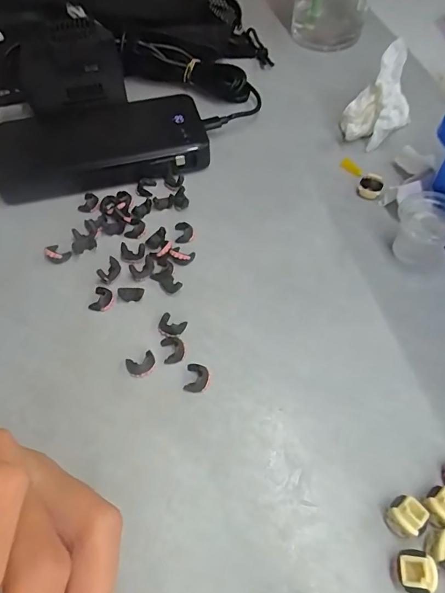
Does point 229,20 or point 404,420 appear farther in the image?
point 229,20

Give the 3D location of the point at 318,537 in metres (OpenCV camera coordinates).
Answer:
(0.044, 0.110, 0.196)

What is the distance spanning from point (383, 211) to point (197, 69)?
21.3 cm

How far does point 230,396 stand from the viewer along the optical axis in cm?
23.4

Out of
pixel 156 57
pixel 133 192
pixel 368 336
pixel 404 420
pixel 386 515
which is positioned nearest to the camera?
pixel 386 515

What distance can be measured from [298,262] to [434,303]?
0.284 ft

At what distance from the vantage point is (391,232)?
11.52 inches

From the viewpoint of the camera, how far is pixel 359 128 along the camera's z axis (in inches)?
13.44

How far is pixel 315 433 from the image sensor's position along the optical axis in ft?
0.728

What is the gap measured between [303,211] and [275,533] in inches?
8.51

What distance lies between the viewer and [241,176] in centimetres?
33.9

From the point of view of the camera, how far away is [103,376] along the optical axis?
24.1cm

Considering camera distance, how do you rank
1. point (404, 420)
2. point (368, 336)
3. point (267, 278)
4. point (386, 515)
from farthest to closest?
1. point (267, 278)
2. point (368, 336)
3. point (404, 420)
4. point (386, 515)

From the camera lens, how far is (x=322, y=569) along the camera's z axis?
0.189m

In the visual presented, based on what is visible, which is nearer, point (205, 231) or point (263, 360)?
point (263, 360)

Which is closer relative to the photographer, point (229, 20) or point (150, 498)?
point (150, 498)

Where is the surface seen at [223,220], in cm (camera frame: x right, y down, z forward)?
(0.1, -5.6, 31.4)

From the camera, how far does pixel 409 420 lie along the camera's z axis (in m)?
0.224

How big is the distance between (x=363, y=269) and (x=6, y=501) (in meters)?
0.235

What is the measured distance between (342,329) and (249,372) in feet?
0.202

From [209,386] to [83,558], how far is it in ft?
0.384

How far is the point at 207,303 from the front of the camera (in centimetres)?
26.7

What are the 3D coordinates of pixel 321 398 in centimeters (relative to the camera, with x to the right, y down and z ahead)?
(5.4, 5.5, 23.1)
